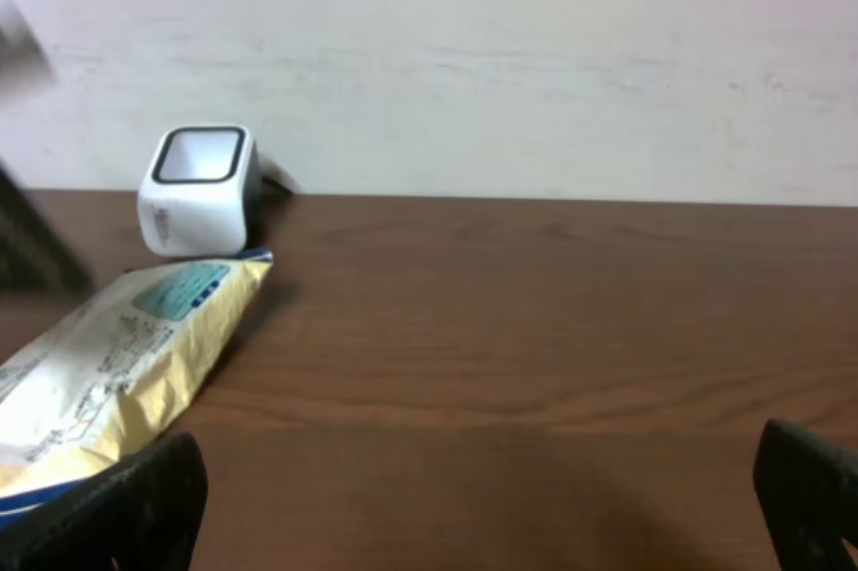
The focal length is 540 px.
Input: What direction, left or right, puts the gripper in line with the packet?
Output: left
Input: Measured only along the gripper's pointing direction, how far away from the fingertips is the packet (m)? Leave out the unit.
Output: 0.163
